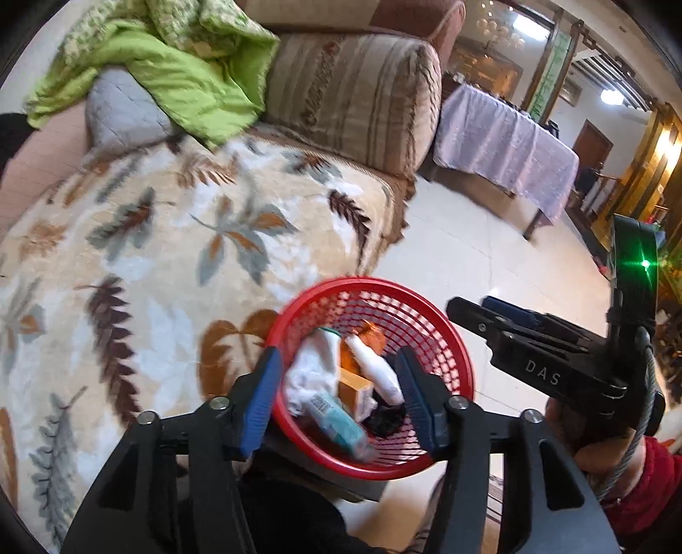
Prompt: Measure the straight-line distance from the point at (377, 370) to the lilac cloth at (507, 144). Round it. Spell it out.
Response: One hundred seventy-one centimetres

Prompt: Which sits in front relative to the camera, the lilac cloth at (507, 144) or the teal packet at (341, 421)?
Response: The teal packet

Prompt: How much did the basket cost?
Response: The photo doesn't show the basket's price, so I can't tell.

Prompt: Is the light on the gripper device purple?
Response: No, it's green.

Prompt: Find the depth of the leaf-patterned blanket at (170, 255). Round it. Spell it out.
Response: Twenty-six centimetres

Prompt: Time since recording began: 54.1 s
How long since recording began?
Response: It has been 54.1 s since recording began.

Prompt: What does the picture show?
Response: A black gripper is held over a basket of assorted items beside a sofa with a leaf-patterned cover, in a room with a pale tiled floor.

